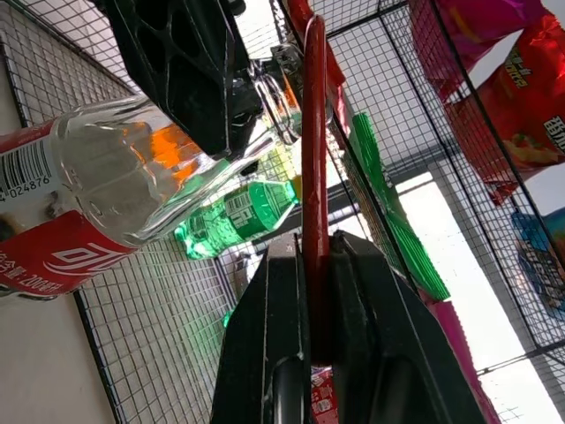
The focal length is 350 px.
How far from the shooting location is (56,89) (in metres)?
0.279

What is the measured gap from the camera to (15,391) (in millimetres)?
156

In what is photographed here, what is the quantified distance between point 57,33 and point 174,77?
12.23 inches

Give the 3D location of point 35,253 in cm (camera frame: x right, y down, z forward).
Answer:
(-8.3, 1.5, 11.8)

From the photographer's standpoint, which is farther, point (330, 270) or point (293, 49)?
point (293, 49)

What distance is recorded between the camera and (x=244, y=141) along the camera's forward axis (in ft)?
0.344

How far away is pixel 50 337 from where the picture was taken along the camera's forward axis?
18.6 centimetres

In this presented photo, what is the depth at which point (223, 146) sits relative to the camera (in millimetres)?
94

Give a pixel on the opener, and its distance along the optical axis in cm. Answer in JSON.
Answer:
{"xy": [312, 132], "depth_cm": 8.4}

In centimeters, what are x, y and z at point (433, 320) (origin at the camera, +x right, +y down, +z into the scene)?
(2.8, 2.0, 6.3)

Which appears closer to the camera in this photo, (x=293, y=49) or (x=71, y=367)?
(x=293, y=49)

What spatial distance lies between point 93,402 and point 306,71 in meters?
0.213

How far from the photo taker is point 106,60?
0.375 metres

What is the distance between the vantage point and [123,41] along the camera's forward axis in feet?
0.282

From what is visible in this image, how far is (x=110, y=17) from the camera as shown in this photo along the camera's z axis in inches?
3.37

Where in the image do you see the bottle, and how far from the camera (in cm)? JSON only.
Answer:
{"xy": [105, 193], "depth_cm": 11.4}

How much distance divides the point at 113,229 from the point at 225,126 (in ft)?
0.192

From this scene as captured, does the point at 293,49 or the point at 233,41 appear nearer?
the point at 233,41

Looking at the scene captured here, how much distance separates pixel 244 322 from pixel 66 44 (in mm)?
365
